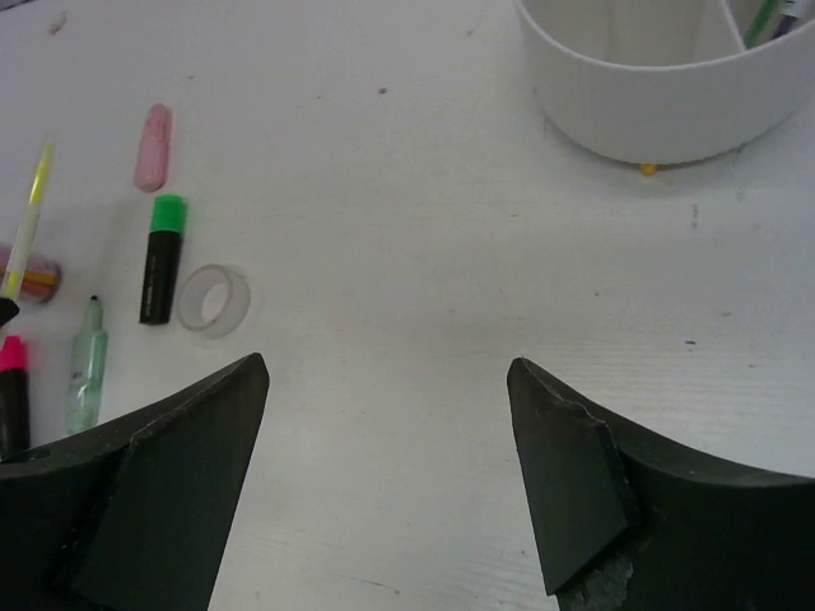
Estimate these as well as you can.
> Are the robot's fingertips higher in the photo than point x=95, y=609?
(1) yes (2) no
(1) yes
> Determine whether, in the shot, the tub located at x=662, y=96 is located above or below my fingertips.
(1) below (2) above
(2) above
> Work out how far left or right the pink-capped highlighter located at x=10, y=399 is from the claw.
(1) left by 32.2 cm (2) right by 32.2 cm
(1) left by 32.2 cm
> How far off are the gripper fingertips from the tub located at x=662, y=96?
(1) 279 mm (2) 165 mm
(2) 165 mm
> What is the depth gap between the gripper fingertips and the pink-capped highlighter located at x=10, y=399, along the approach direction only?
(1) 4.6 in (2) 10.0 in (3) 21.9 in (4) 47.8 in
(1) 4.6 in
